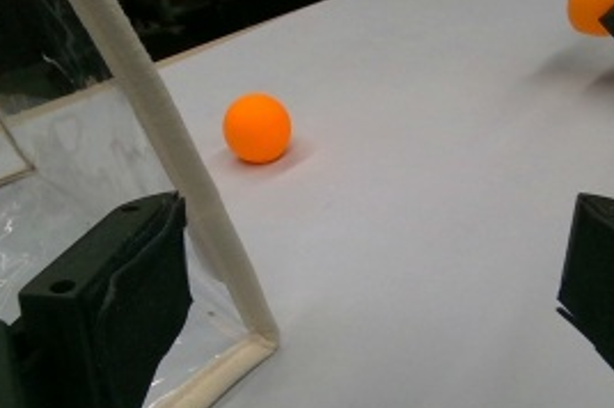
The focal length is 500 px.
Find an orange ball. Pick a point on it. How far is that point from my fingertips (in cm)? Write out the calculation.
Where the fingertips would meet: pixel (385, 229), depth ≈ 11.2 cm
Orange ball: pixel (255, 120), depth ≈ 28.1 cm
Ahead = object depth - fingertip depth = 28.1 - 11.2 = 16.9 cm
Right of the fingertips ≈ -5.8 cm
Down from the fingertips ≈ -5.8 cm
Total distance = √(ahead² + right² + down²) = √(16.9² + (-5.8)² + (-5.8)²) = 18.8 cm
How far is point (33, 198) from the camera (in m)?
0.29
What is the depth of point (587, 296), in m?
0.09
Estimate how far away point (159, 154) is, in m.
0.14
